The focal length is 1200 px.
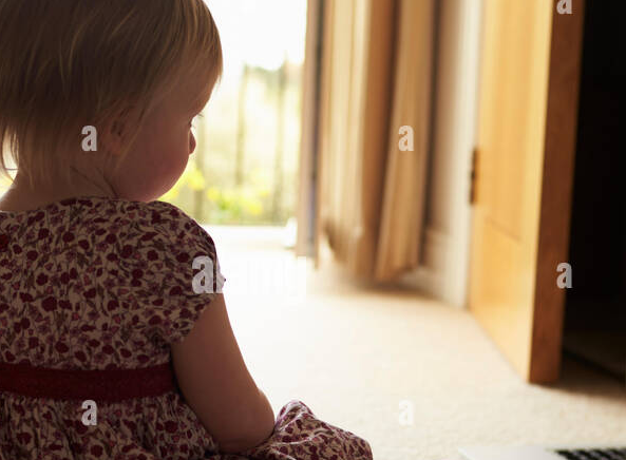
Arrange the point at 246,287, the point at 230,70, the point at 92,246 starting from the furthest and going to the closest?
the point at 230,70
the point at 246,287
the point at 92,246

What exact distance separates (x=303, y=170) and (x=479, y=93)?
23.7 inches

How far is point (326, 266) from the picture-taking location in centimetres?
304

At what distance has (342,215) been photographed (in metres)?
2.98

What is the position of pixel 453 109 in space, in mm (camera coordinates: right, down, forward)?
(329, -282, 2879)

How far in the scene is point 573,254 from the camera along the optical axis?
2.60m

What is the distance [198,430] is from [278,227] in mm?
3041

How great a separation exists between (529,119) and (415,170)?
90 centimetres

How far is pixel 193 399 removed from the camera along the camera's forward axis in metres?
1.01

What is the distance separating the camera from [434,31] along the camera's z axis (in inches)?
118

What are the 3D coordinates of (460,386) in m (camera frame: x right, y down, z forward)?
(0.24, 0.25, 1.92)

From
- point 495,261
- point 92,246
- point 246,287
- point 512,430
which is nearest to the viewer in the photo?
point 92,246

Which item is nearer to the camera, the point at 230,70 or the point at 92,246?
the point at 92,246

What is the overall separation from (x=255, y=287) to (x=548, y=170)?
1133 mm

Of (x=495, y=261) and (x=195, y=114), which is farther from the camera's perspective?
(x=495, y=261)

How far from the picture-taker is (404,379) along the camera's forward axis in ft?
6.45

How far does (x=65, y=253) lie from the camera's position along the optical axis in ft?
3.16

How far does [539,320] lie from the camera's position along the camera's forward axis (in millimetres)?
1949

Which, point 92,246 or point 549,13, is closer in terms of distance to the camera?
point 92,246

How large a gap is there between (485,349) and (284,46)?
81.2 inches

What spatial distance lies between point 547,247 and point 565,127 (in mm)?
190

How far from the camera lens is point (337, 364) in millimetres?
2062

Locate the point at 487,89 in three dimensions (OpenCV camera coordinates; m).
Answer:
(0.35, -0.28, 2.48)
